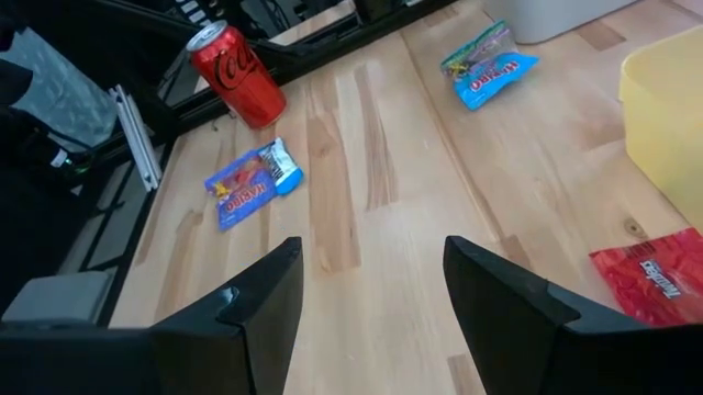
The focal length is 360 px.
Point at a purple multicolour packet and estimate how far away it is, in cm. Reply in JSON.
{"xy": [243, 185], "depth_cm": 39.4}
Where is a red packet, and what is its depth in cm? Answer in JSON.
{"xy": [650, 270], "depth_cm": 18.7}
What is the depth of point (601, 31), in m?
0.315
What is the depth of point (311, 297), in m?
0.273
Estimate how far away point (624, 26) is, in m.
0.308
